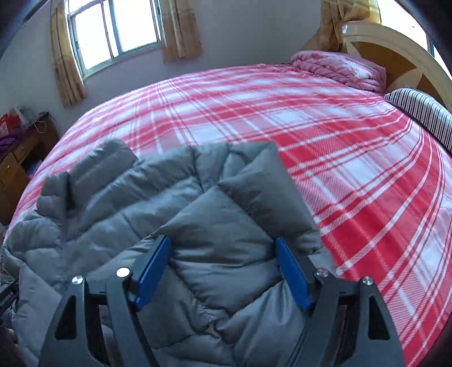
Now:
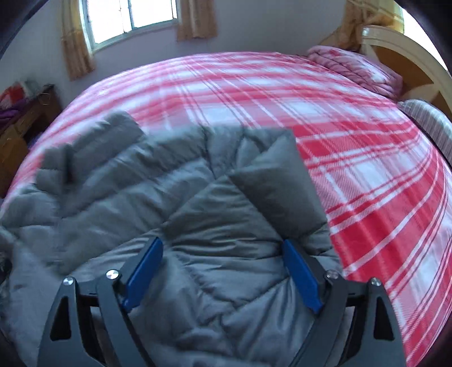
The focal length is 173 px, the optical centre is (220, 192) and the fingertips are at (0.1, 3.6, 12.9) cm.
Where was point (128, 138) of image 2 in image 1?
[123, 164]
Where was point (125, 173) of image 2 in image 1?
[121, 194]
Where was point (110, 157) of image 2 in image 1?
[107, 182]
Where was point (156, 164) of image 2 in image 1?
[149, 184]
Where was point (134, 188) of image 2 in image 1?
[130, 207]
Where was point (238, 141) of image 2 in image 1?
[224, 156]
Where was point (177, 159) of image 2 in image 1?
[168, 179]
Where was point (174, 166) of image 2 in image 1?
[166, 185]
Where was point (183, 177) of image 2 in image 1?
[175, 193]
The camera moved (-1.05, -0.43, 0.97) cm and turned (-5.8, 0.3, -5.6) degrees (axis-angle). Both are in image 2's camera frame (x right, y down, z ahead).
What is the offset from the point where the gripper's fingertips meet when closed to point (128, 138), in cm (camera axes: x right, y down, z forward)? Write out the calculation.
Same point in image 1: (123, 164)
Lens distortion: too large to triangulate
Depth by eye ≈ 17.7 cm
Right of the camera ≈ -10.9 cm
Down from the camera ≈ -6.4 cm
Offset = (right, down, depth) - fingertips = (-10.9, -6.4, 17.7) - (0.1, 3.6, 12.9) = (-11.0, -10.0, 4.8) cm
Is that point where the fingertips would close? no
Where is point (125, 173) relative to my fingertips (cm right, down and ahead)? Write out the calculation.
Same point in image 1: (121, 194)
Lens distortion: too large to triangulate
Depth by eye ≈ 14.2 cm
Right of the camera ≈ -8.8 cm
Down from the camera ≈ -1.8 cm
Offset = (right, down, depth) - fingertips = (-8.8, -1.8, 14.2) - (0.1, 3.6, 12.9) = (-8.9, -5.4, 1.3) cm
Is that point where the fingertips would close? no
